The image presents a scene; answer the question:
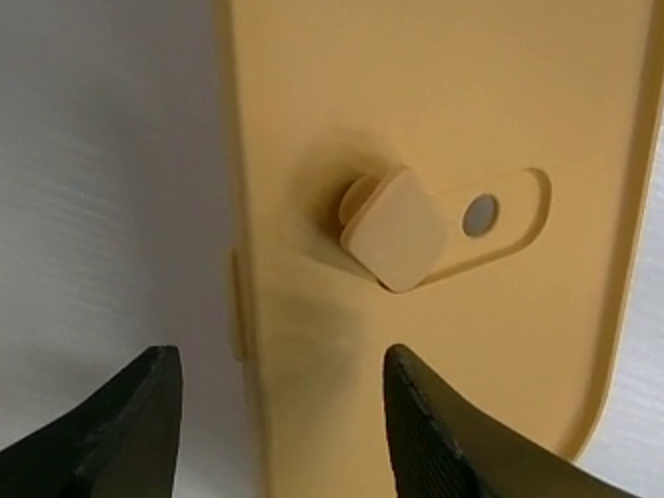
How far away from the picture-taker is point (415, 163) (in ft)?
0.50

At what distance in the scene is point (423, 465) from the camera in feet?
0.36

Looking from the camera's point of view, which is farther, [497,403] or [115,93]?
[497,403]

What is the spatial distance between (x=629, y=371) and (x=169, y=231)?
139mm

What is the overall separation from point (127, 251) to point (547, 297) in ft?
0.33

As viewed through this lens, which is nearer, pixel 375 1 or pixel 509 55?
pixel 375 1

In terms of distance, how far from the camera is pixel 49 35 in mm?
166

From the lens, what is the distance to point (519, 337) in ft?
0.63

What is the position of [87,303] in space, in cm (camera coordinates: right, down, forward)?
(-5.6, 1.2, 17.6)

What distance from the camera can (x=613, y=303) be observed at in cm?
20.3

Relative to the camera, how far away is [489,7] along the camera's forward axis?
0.15 metres

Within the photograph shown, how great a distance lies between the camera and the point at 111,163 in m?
0.17

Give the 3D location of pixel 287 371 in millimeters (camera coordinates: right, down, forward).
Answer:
(-9, 24, 151)

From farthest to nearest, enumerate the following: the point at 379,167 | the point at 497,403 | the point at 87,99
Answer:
1. the point at 497,403
2. the point at 87,99
3. the point at 379,167

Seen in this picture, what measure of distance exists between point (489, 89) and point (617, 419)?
0.12m

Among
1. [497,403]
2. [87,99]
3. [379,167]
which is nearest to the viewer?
[379,167]

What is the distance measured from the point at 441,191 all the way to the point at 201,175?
5.6cm

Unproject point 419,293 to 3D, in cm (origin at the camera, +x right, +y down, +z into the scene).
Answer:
(1.8, 0.9, 16.9)

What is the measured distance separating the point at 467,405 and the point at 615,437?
0.459 feet

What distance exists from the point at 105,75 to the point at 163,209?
0.03 meters

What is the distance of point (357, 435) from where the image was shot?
0.17 m

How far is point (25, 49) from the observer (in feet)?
0.54
